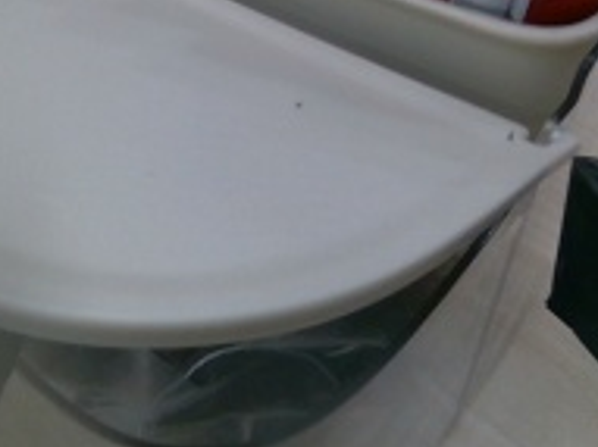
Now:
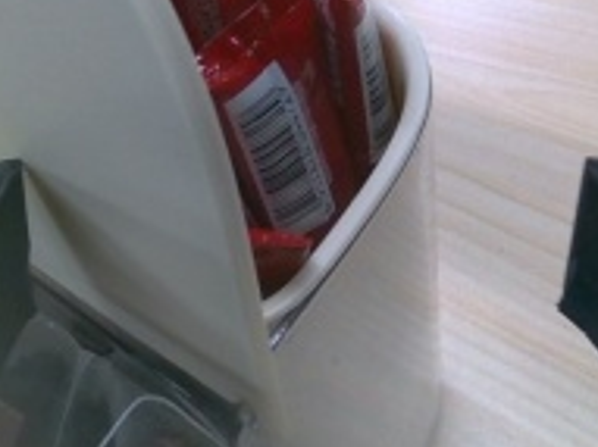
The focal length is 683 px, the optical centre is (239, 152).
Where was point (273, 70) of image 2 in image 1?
out of view
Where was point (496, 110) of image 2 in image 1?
hidden
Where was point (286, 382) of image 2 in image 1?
[580, 105]
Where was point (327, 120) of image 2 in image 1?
out of view
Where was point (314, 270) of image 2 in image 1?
out of view
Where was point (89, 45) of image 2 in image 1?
out of view
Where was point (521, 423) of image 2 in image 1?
out of view
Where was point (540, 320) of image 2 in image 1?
out of view
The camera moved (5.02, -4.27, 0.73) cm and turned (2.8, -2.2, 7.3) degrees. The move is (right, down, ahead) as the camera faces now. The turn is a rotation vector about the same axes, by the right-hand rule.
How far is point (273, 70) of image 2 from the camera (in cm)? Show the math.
Same point in image 1: out of view, so can't triangulate
Estimated depth: about 10.8 cm
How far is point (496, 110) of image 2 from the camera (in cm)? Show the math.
Same point in image 1: hidden, so can't triangulate
Estimated depth: about 29.0 cm
